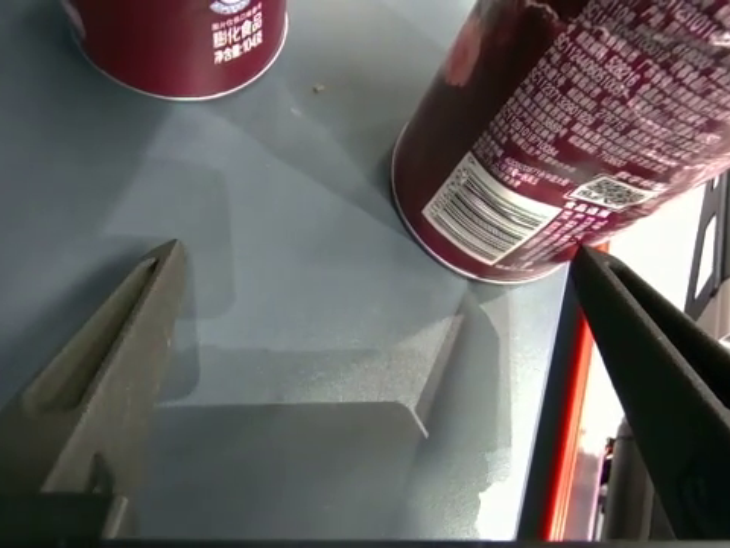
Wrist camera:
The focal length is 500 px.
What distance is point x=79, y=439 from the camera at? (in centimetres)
7.2
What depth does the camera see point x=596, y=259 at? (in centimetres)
11.9
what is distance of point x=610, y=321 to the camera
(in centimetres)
11.0
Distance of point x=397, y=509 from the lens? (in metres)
0.125
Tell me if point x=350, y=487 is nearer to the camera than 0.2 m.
yes
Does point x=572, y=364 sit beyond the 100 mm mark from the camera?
yes
